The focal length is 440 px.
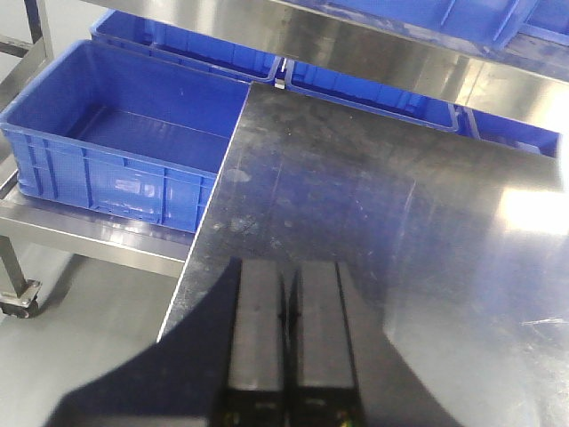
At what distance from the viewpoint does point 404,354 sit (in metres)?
0.315

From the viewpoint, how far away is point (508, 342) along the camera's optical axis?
1.124 feet

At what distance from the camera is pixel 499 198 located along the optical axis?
47.1cm

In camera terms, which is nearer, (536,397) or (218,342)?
(218,342)

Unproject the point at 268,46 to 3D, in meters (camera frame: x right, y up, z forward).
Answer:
(-0.008, 0.163, 0.490)

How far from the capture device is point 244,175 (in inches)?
16.52

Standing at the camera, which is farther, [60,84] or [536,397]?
[60,84]

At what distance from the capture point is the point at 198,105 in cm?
103.7

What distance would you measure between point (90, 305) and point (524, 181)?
1.064 m

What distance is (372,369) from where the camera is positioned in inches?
3.03

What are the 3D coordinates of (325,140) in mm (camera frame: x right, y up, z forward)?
(55, 59, 484)

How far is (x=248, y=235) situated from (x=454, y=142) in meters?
0.299

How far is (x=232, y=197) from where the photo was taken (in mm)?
395

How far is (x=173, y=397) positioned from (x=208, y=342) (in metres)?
0.018

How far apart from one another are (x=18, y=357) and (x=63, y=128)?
549mm

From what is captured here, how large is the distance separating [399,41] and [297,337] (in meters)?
0.439

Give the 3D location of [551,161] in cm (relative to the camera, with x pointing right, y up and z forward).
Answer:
(33.1, 4.0, 53.7)

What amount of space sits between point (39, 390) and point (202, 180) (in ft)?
2.166

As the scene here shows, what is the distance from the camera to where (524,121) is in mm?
506

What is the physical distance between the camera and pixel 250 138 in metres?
0.461

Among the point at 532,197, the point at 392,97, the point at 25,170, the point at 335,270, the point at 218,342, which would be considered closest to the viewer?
the point at 218,342

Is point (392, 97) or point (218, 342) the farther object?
point (392, 97)

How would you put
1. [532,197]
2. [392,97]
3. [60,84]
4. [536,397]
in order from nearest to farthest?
[536,397] → [532,197] → [60,84] → [392,97]
